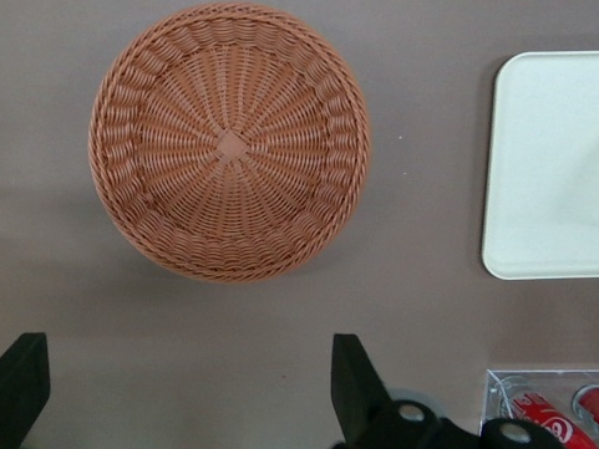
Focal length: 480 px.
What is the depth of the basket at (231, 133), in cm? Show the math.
Physical size ~ 29.2 cm
Edge pixels: (89, 142), (369, 142)
Apparent size = 369 - 89 = 280 px
Depth = focal length * physical size / apparent size = 480 * 29.2 / 280 = 50.1 cm
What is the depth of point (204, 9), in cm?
48.1
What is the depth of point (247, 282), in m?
0.59
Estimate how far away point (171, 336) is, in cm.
60.2
